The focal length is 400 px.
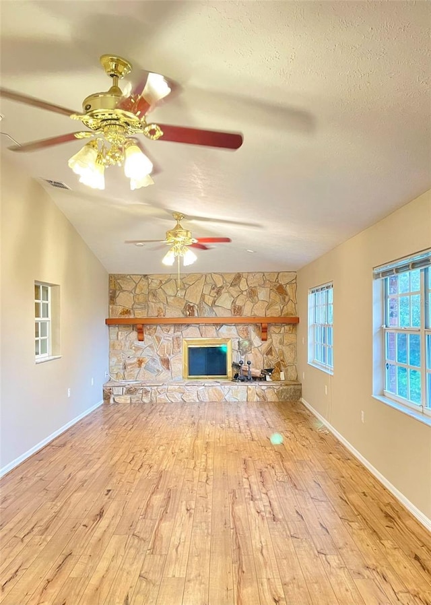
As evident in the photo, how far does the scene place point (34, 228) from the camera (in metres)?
4.43

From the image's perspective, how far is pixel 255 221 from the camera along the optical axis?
4.52 meters

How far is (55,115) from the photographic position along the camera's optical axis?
2779 mm

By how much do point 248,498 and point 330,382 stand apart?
2414 mm

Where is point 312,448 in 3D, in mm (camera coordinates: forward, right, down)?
(4418, 1080, 1618)

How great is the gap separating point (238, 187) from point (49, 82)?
5.48 feet

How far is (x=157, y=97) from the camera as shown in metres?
1.66

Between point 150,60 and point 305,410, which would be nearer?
point 150,60

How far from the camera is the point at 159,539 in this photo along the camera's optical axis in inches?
103

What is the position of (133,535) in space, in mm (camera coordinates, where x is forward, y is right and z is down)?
(2658, -551, 1553)

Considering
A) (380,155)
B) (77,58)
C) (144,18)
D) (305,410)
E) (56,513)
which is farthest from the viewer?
(305,410)

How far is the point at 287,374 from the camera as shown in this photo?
750 cm

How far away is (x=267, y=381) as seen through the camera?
23.6 feet

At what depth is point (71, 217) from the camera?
5.33 m

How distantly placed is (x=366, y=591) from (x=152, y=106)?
2.62 metres

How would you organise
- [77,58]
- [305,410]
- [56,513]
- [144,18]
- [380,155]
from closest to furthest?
[144,18], [77,58], [380,155], [56,513], [305,410]

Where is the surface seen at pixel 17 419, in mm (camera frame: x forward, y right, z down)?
(3998, -1985, 1173)

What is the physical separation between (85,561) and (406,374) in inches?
108

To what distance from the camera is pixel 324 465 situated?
12.8ft

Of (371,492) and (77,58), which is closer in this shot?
(77,58)

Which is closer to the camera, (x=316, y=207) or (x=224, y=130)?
(x=224, y=130)

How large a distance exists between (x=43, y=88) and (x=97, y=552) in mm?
2833

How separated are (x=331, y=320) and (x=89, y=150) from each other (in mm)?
4387
